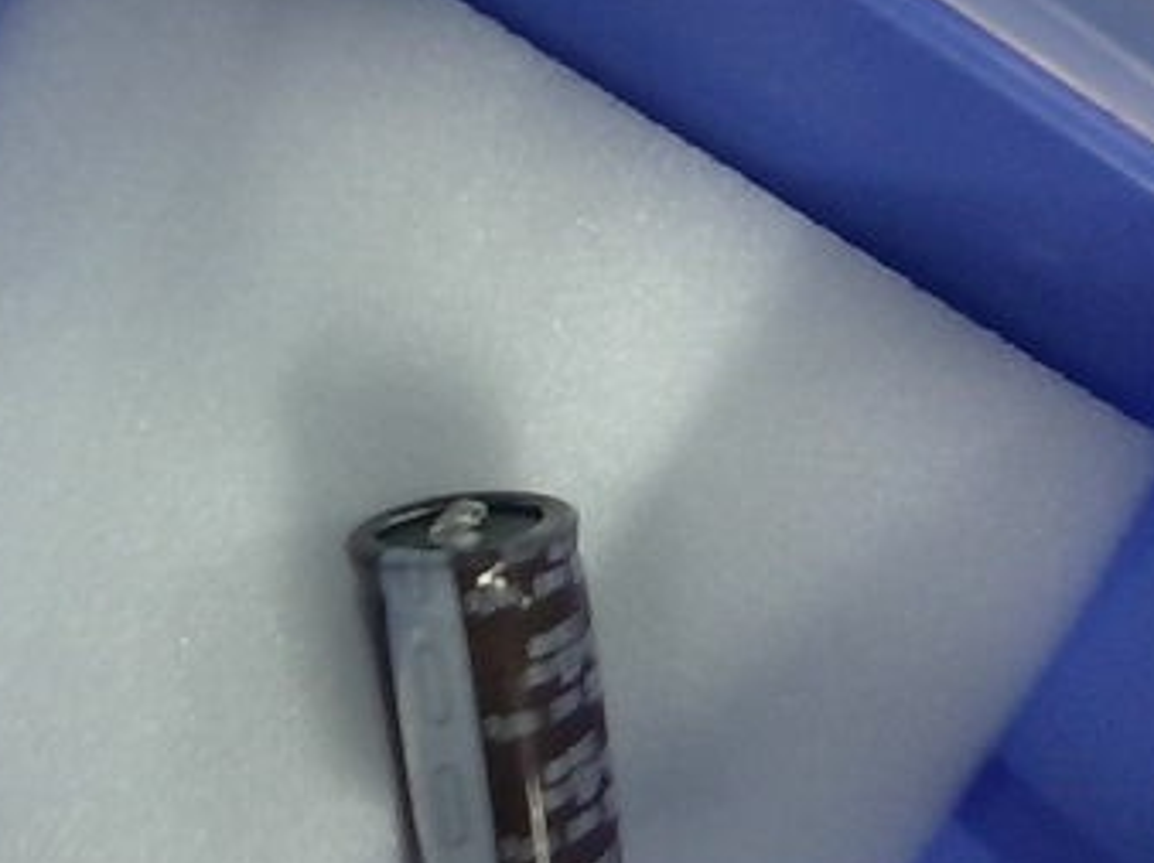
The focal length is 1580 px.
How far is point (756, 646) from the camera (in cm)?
24.2
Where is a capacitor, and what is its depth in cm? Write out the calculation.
Position in the image: (472, 578)
Edge pixels: (389, 729), (599, 698)
Size in pixels = sqrt((599 - 389)^2 + (729 - 698)^2) = 212 px
Actual size ≈ 3.0 cm
Distance from the camera = focal length * actual size / size in pixels = 1580 * 3.0 / 212 = 22.4 cm
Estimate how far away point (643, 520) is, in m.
0.236
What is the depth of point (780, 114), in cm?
20.3
